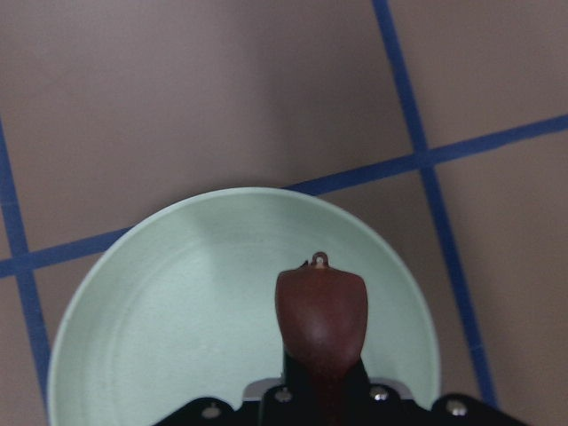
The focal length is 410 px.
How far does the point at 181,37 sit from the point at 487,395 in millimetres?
281

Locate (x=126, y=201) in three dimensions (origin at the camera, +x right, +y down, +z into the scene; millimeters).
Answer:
(-92, -6, 234)

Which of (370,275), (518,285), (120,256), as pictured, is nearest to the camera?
(120,256)

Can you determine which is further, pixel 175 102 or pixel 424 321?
pixel 175 102

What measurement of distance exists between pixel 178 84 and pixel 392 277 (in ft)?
0.541

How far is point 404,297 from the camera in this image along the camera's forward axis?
224 millimetres

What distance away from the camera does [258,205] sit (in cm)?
22.2

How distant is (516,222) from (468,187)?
3.8 cm

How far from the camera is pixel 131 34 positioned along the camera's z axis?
0.790 ft

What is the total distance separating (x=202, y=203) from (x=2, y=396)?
0.153m

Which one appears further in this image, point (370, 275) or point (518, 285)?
point (518, 285)

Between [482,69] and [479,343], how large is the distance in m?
0.170

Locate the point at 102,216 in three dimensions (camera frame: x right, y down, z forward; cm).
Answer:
(-10.5, 0.2, 23.2)

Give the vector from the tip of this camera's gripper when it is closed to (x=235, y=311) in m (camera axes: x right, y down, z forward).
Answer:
(-0.041, -0.003, 0.071)

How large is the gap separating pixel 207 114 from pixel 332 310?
0.503 ft

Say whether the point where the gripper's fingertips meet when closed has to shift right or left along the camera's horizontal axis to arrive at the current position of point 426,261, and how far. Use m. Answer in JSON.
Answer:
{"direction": "right", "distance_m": 0.072}

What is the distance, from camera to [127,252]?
0.211 metres

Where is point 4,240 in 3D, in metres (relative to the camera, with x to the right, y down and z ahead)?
(-0.157, 0.016, 0.227)

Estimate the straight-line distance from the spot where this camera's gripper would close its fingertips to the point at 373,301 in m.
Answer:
0.083

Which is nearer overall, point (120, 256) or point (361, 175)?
point (120, 256)

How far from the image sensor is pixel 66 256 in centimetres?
22.9

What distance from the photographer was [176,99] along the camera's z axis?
24.0cm

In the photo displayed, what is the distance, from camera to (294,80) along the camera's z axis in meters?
0.247

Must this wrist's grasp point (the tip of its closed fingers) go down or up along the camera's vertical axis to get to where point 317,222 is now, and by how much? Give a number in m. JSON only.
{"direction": "up", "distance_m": 0.053}

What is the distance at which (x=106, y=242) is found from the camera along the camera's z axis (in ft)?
0.760

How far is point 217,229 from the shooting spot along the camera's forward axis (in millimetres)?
229

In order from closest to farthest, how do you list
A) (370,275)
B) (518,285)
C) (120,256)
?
(120,256), (370,275), (518,285)
